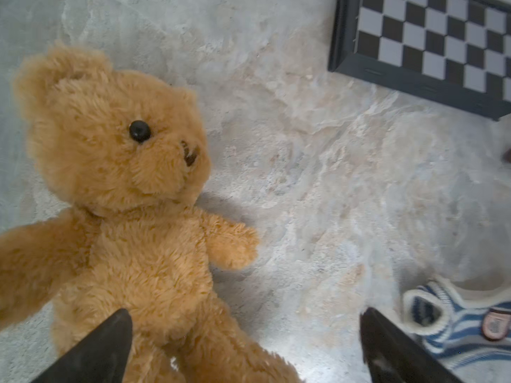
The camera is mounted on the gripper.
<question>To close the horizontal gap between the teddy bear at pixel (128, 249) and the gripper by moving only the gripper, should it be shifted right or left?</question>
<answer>left</answer>
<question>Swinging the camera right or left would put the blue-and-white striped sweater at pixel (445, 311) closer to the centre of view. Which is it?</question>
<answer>right</answer>
